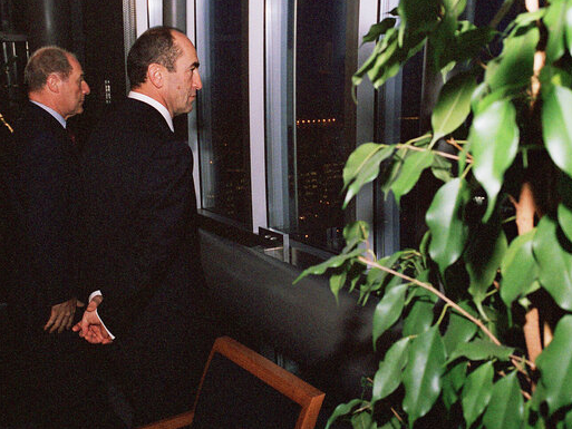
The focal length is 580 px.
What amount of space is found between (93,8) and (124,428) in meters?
3.61

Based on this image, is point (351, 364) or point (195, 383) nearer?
point (351, 364)

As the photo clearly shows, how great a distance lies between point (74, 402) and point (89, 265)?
1.06 meters

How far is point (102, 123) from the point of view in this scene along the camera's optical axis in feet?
6.57

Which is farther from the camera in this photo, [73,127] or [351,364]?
[73,127]

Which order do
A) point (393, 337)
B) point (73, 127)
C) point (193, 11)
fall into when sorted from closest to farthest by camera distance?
point (393, 337), point (193, 11), point (73, 127)

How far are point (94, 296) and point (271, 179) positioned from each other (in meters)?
1.31

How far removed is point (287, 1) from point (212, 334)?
169cm

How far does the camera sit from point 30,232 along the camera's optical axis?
93.6 inches

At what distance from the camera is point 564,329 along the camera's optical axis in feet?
1.88

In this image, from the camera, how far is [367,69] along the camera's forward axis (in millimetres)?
769

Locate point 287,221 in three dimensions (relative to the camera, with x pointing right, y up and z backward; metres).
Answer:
(0.01, -0.04, -3.13)

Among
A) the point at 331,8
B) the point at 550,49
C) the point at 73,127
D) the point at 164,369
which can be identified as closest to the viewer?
the point at 550,49

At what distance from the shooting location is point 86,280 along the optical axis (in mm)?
2136

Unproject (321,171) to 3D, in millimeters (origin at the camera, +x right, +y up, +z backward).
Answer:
(168, 206, -2732)

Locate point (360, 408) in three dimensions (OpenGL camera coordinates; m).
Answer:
(0.12, -0.31, -0.93)

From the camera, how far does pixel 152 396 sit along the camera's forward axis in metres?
2.03

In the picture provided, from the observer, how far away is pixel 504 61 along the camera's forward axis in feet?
1.82

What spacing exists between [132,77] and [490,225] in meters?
1.61

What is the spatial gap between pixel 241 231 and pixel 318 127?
0.81 meters

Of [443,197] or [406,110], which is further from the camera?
[406,110]

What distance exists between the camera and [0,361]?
9.43 feet

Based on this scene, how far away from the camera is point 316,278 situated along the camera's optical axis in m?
2.01
